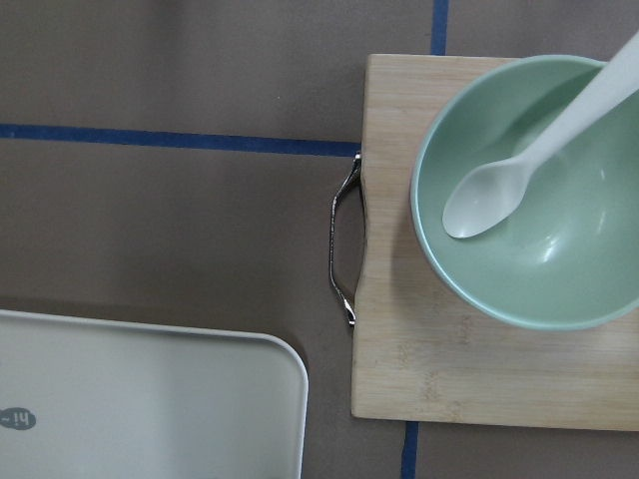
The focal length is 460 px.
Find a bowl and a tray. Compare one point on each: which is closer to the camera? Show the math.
Bowl: at (555, 268), depth ≈ 26.8 cm
Tray: at (105, 399), depth ≈ 32.7 cm
Comparison: 26.8 < 32.7
Answer: bowl
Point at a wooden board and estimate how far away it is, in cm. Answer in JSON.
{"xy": [433, 359], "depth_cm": 30.4}
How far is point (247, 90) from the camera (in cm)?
31.6
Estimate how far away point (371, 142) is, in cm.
30.0
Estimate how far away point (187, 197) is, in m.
0.32
